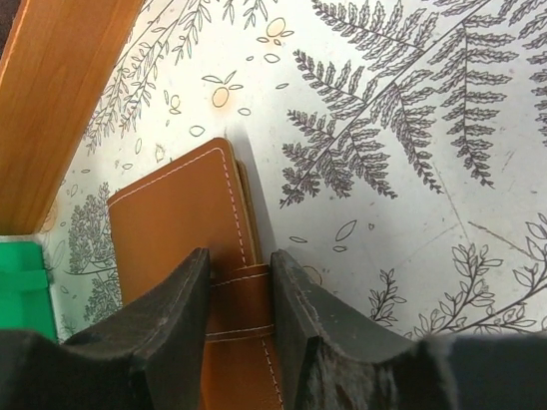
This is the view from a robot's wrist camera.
Depth estimate for the spot at pixel (379, 320), please. Round it. Reply in plain English. It's about 13cm away.
For this image, is the camera closer to the spot at pixel (420, 50) or not, when compared with the spot at pixel (337, 335)? Write 1 for yes and 0 for no. 0
Guess how far the spot at pixel (142, 213) is from the lens. Round it. Reply in plain English. Somewhere near 17cm.
Report the depth value at the spot at pixel (41, 213). Round it. Reply in plain English. 24cm or so.
